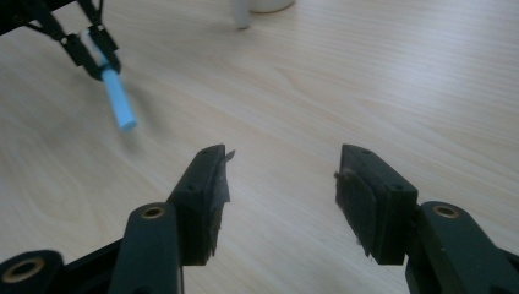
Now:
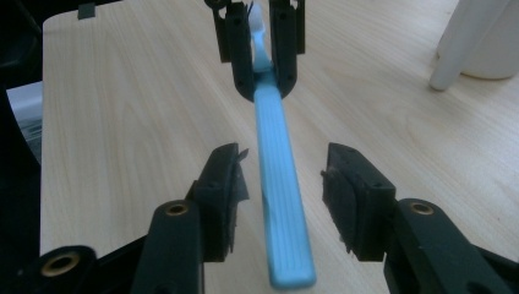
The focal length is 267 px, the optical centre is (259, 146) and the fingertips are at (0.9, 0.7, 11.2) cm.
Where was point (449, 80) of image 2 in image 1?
[245, 18]
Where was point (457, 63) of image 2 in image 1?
[242, 4]
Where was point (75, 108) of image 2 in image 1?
out of view
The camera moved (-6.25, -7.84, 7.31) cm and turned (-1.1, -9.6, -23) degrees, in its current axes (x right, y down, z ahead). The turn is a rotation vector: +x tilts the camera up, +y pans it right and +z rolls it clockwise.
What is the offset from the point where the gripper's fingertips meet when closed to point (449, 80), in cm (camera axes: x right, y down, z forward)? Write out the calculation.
In image 1: (245, 18)
Lens distortion: small
With the camera's turn undone = (245, 18) rotated by (1.1, 9.6, 23) degrees = (343, 23)
Disparity in x = 343 - 449 = -106 px
Pixels from centre = 343 - 259 = 84 px
Depth = (focal length * move right - pixels from centre * move ahead) / disparity = (267 * (-6.25) - 84 * 7.31) / (-106) = (-1668.75 - 614.04) / (-106) = -2282.79 / (-106) = 21.5 cm
Right of the camera ~ 15.5 cm
Down from the camera ~ -5.4 cm
Offset = (right, down, depth) - fingertips = (15.5, -5.4, 21.5) - (0.9, 0.7, 11.2) = (14.6, -6.1, 10.3) cm
Is that point where the fingertips would close? no
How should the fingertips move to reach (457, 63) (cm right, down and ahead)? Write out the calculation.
In image 1: (242, 4)
Lens distortion: small
With the camera's turn undone = (242, 4) rotated by (1.1, 9.6, 23) degrees = (346, 8)
Disparity in x = 346 - 457 = -111 px
Pixels from centre = 346 - 259 = 87 px
Depth = (focal length * move right - pixels from centre * move ahead) / disparity = (267 * (-6.25) - 87 * 7.31) / (-111) = (-1668.75 - 635.97) / (-111) = -2304.72 / (-111) = 20.8 cm
Right of the camera ~ 15.6 cm
Down from the camera ~ -6.6 cm
Offset = (right, down, depth) - fingertips = (15.6, -6.6, 20.8) - (0.9, 0.7, 11.2) = (14.7, -7.3, 9.6) cm
Is that point where the fingertips would close? no
